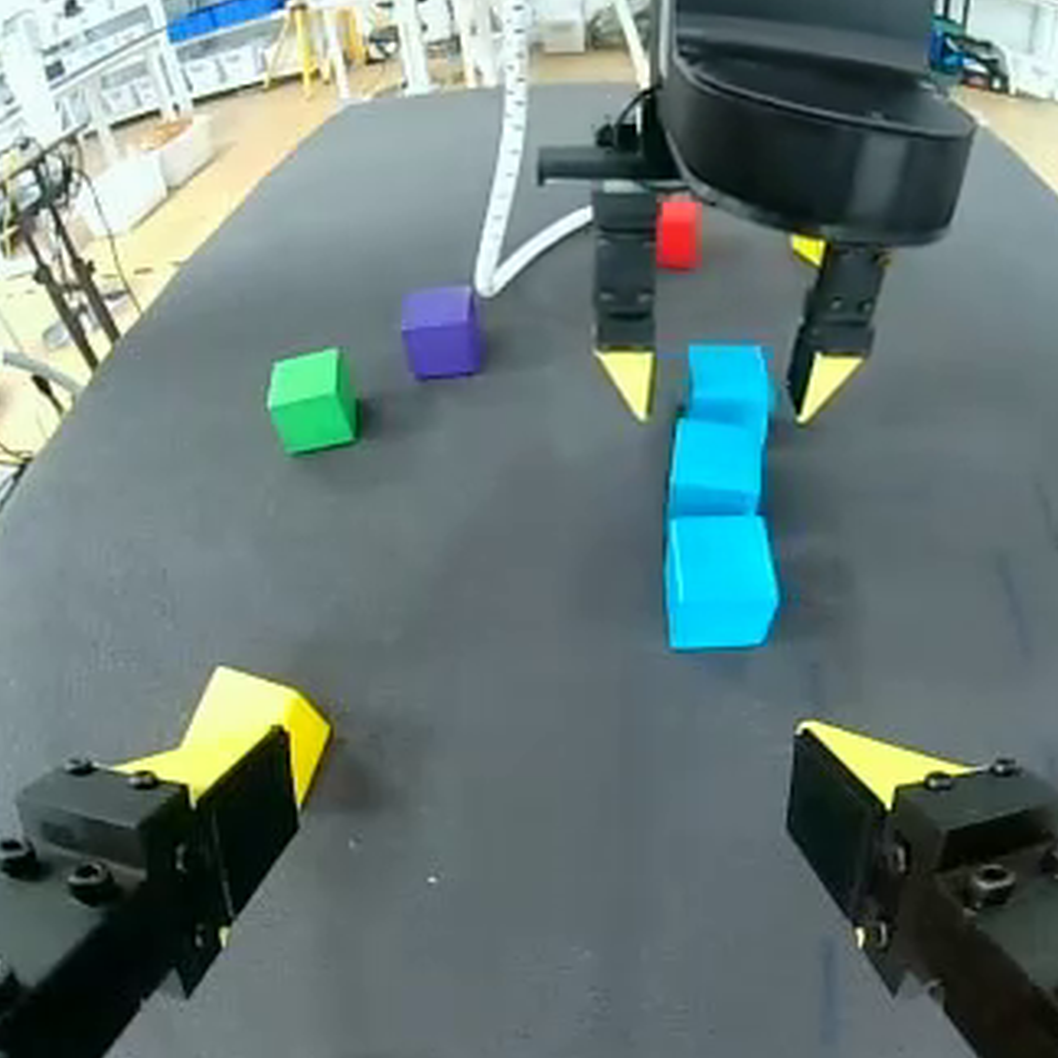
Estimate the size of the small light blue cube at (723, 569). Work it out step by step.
Physical size ≈ 4.0 cm
Edges: (723, 517), (723, 648)
Size in the image = 648 - 517 = 131 px
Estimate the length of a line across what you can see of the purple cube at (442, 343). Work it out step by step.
Physical size ≈ 4.0 cm
Edges: (434, 288), (448, 375)
Size in the image = sqrt((448 - 434)^2 + (375 - 288)^2) = 88 px
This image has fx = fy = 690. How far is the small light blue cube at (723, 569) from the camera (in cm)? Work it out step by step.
Depth = focal length * physical size / size in the image = 690 * 4.0 / 131 = 21.1 cm
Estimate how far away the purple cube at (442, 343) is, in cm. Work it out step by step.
Depth = focal length * physical size / size in the image = 690 * 4.0 / 88 = 31.4 cm
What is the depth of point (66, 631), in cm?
22.6
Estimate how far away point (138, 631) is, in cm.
22.6
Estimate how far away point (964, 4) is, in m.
2.843
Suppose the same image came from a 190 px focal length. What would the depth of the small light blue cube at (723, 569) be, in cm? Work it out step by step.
Depth = focal length * physical size / size in the image = 190 * 4.0 / 131 = 5.8 cm
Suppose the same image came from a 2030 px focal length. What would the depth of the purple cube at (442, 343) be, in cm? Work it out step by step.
Depth = focal length * physical size / size in the image = 2030 * 4.0 / 88 = 92.3 cm
